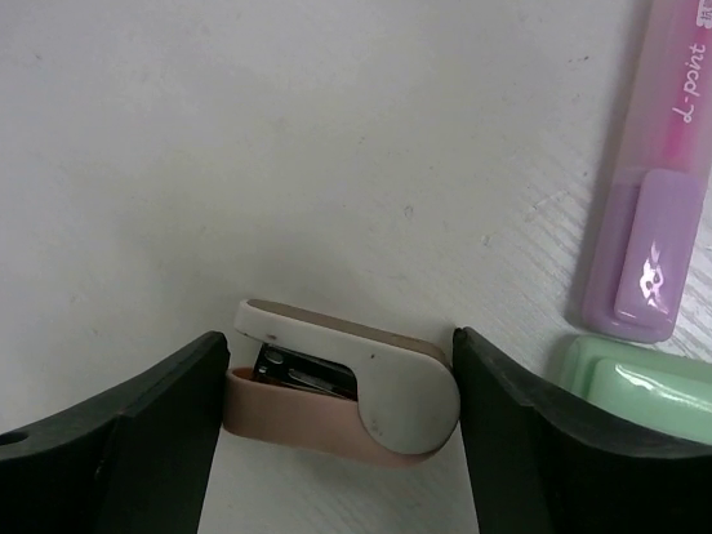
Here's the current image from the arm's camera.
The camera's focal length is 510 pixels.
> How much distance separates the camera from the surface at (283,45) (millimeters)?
Around 165 mm.
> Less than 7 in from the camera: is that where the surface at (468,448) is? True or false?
True
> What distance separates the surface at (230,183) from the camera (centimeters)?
Maybe 16.5 cm.
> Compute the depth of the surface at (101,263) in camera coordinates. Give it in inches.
It's about 6.7 in away.
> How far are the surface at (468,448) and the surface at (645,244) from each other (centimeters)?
About 7.0 cm apart.
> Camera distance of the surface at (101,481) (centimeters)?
Approximately 7.4 cm.
